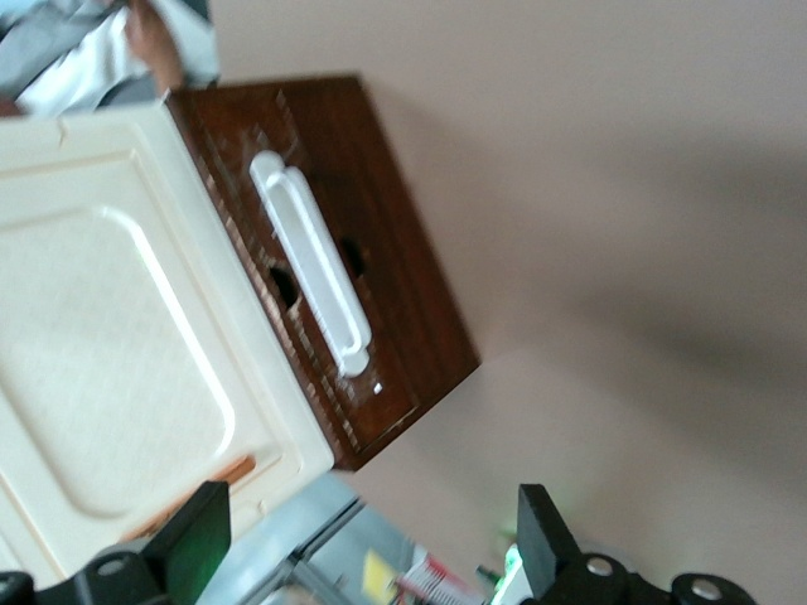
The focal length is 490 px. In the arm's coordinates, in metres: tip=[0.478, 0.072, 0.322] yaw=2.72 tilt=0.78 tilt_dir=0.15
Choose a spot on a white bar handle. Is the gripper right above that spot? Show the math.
White bar handle: at (284, 189)
Where the gripper would land: (660, 200)
Offset right in the image: about -0.261 m
Offset up in the image: about -0.003 m
Image right, in the arm's axes = (cos(yaw), sin(yaw)) = (cos(2.72), sin(2.72)) = (-0.912, 0.409)
Image up, in the arm's axes = (-sin(yaw), cos(yaw)) = (-0.409, -0.912)
Move = offset right * image right + offset up * image up = -0.261 * (-0.912, 0.409) + (-0.003) * (-0.409, -0.912) = (0.239, -0.104) m
Goal = tip + move = (0.478, 0.072) + (0.239, -0.104) = (0.717, -0.032) m
Length of the move = sqrt(0.239^2 + (-0.104)^2) = 0.261 m
Lined up (within 0.02 m)? 0.261 >= 0.02, so no
